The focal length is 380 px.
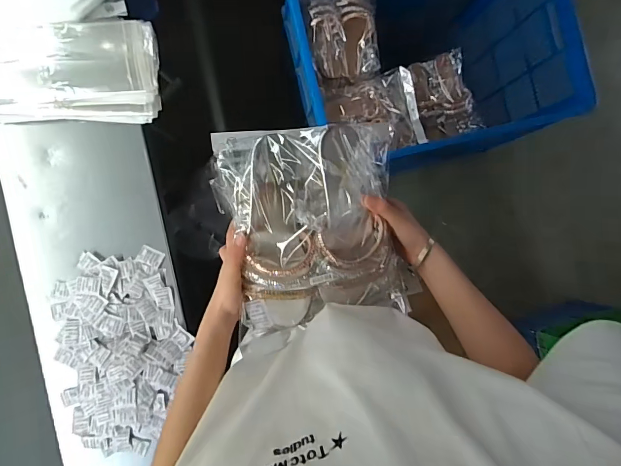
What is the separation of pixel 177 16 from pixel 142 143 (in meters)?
0.872

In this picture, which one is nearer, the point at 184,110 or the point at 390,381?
the point at 390,381

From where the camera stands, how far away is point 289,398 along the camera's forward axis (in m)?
0.343

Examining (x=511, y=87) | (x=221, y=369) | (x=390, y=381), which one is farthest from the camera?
(x=511, y=87)

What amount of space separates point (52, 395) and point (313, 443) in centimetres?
59.6

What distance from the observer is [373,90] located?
102.8 cm

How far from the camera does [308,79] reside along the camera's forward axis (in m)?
1.002

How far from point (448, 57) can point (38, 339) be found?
47.84 inches

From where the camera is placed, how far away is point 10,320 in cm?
88.7

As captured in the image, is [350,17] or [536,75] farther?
[536,75]

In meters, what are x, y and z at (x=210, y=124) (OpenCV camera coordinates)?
(-0.370, -0.403, 1.433)

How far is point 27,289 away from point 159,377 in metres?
0.262

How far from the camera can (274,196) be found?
1.614 ft

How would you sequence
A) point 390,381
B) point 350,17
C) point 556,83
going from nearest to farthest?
point 390,381 → point 350,17 → point 556,83

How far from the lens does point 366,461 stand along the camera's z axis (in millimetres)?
243

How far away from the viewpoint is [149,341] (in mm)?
663

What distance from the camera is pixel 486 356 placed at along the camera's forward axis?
1.519ft

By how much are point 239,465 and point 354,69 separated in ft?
3.366

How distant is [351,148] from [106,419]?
0.591m

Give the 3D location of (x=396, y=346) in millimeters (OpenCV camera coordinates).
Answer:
(77, 102, 345)

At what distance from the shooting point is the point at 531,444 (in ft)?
0.705

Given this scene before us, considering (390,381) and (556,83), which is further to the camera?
(556,83)

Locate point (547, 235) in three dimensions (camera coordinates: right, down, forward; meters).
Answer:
(1.161, 0.011, 1.873)
